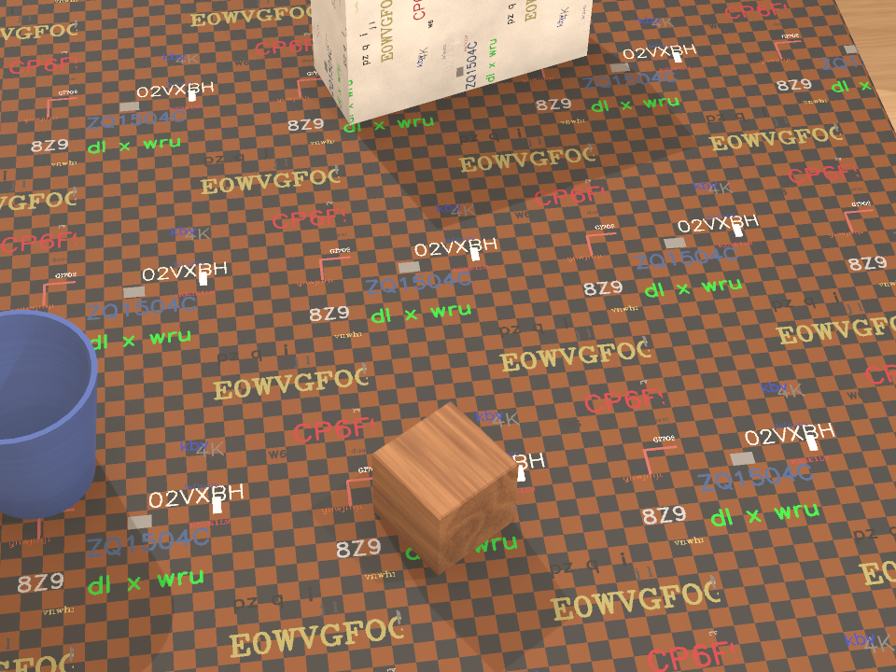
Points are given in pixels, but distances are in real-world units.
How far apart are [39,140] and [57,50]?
0.088m

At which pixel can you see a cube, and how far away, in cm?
(444, 487), 82.4 cm

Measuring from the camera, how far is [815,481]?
896mm

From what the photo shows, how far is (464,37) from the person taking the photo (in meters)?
1.058

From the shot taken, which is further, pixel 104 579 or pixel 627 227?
pixel 627 227

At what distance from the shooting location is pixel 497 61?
1086mm

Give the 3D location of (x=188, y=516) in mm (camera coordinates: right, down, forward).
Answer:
(-137, 95, 873)

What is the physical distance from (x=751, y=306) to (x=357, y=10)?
29.6 cm

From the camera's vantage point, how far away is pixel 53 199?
102.3 centimetres

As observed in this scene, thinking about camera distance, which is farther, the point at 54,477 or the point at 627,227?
the point at 627,227

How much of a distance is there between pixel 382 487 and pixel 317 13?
35.5 centimetres

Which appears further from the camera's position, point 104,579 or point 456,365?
point 456,365

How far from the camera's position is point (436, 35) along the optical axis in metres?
1.045

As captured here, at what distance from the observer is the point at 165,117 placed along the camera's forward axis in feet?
3.520

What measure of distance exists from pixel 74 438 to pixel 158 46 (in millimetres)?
382

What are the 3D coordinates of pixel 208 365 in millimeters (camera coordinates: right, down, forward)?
(-136, 17, 940)

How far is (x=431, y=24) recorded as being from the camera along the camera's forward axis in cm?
103.7

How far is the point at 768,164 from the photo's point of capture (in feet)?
3.460
